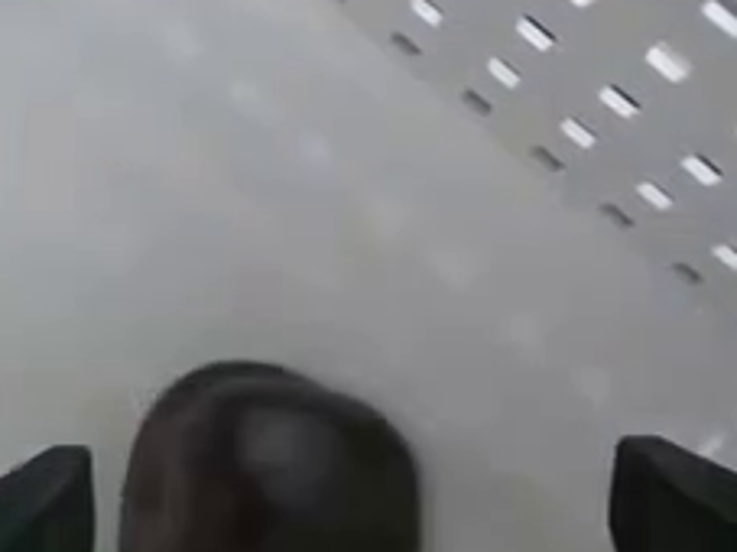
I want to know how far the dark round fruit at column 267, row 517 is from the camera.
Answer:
19.8 cm
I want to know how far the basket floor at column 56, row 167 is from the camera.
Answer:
22.8 cm
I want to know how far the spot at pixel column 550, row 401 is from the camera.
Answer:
23.8 cm
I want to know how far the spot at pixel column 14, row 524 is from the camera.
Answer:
8.0 cm
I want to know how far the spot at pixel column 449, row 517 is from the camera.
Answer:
23.0 cm
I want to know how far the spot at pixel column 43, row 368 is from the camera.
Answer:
22.0 cm
